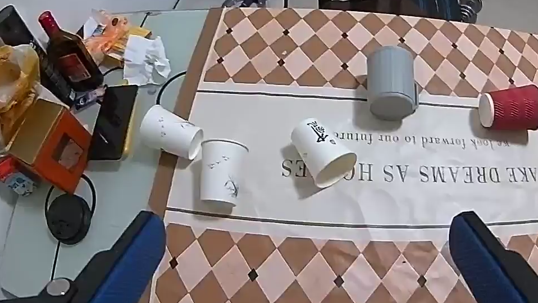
In image coordinates where y increases downward, which object has the smaller y value: the red ribbed cup located at (519, 108) or the white paper cup located at (326, 156)?
Answer:
The red ribbed cup
Seen through the back of a slide of this image, which side holds the red ribbed cup located at (519, 108), right or left?
Answer:
Left
Would denying that the red ribbed cup located at (519, 108) is to the right of the white paper cup located at (326, 156) be a mistake?
Answer:
Yes
